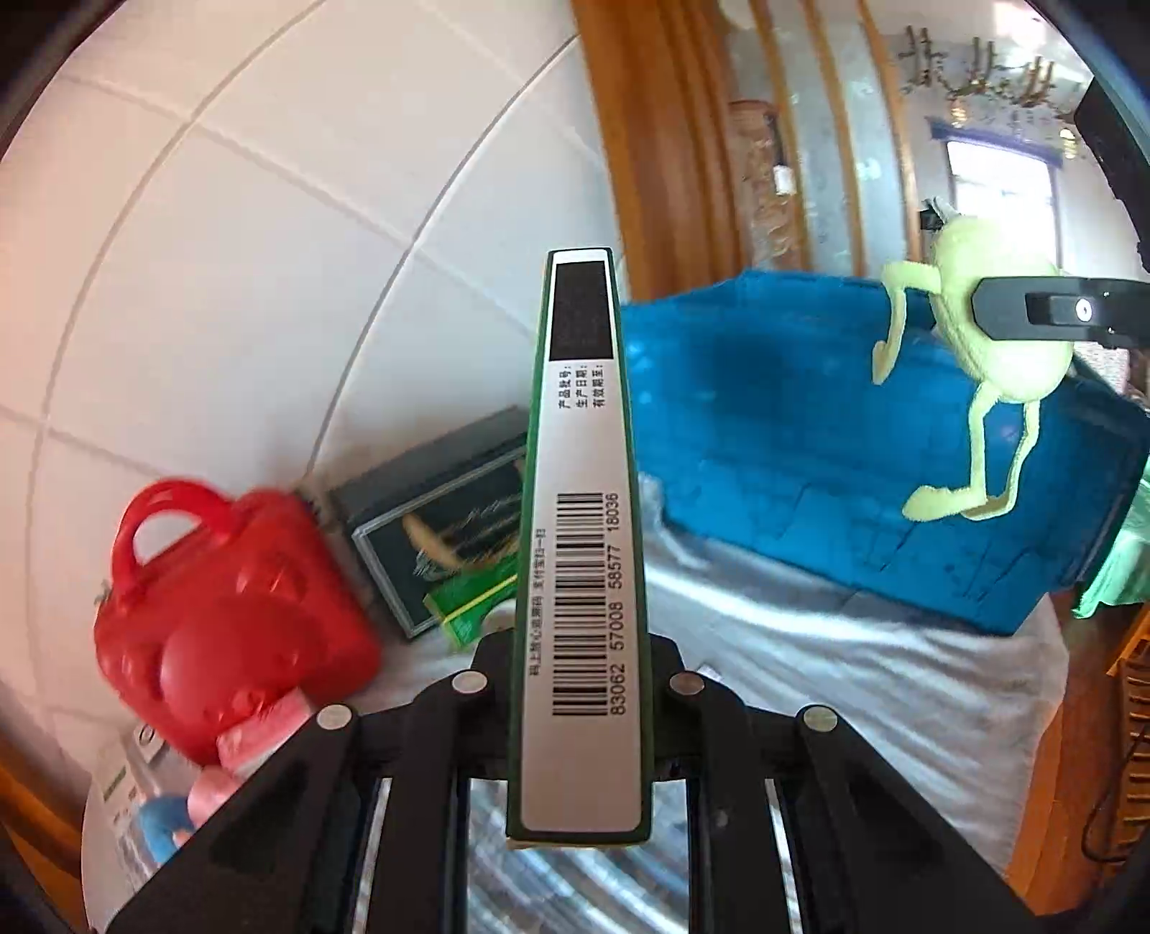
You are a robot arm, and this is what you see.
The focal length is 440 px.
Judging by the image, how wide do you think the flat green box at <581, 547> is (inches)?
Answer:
0.8 inches.
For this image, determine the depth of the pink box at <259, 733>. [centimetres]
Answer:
28.1 centimetres.
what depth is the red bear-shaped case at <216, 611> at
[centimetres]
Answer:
27.5 centimetres.
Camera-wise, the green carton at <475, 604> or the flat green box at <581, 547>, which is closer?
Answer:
The flat green box.
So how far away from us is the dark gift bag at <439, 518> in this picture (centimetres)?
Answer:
46.0 centimetres.
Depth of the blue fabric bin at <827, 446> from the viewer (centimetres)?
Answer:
34.0 centimetres.
